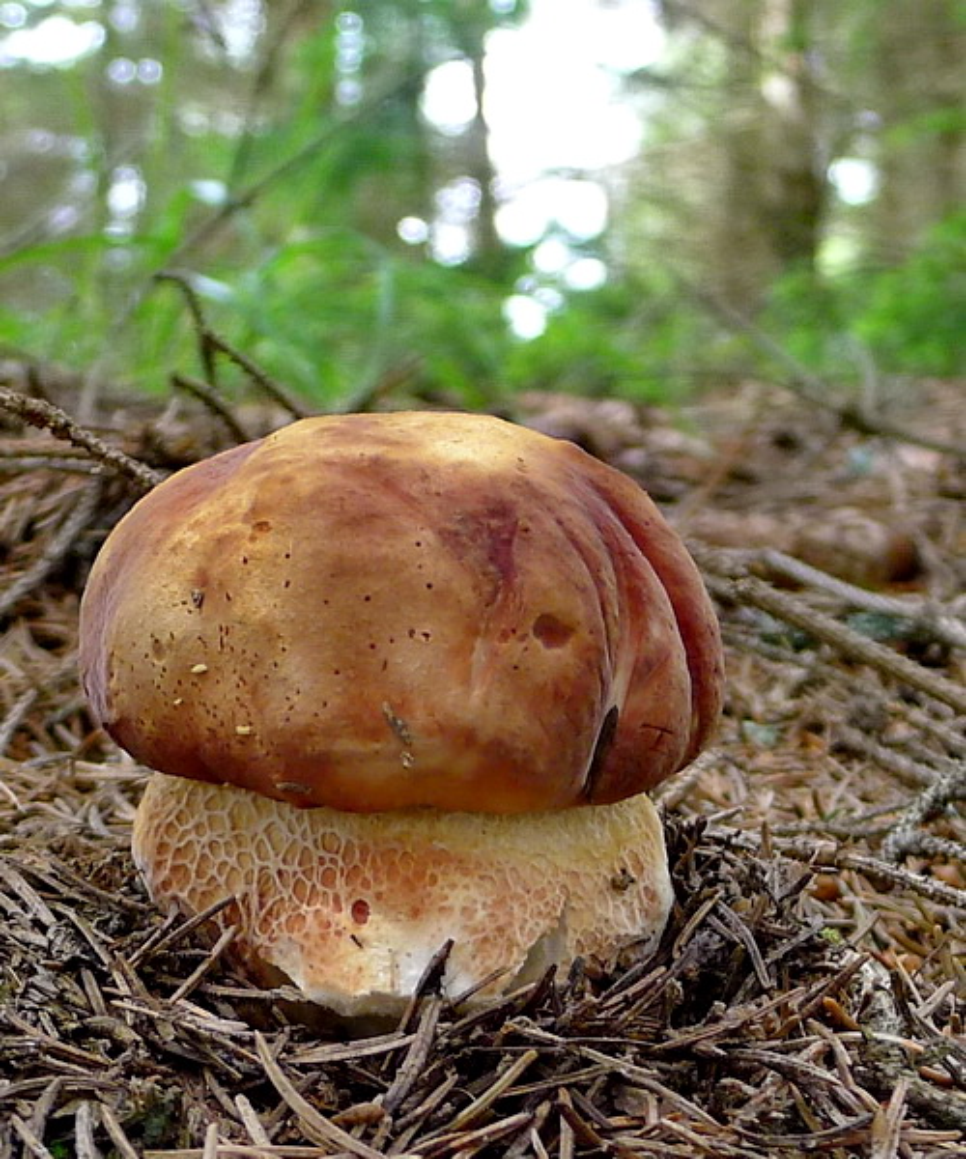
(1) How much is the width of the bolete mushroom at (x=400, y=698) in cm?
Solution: 8.3
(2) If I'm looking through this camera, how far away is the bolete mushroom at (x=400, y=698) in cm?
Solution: 22.1
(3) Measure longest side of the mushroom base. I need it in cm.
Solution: 7.5
